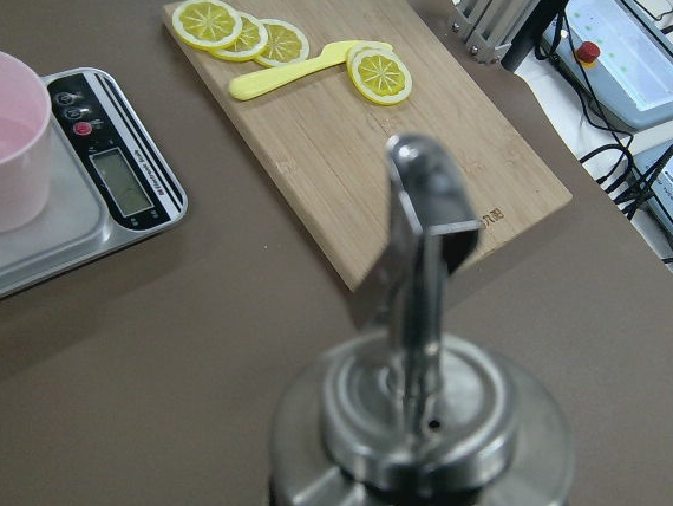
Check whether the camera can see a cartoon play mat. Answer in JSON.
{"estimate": false}
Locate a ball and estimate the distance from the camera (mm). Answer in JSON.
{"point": null, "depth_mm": null}
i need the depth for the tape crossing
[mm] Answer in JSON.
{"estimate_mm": null}
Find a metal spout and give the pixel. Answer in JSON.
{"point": [418, 263]}
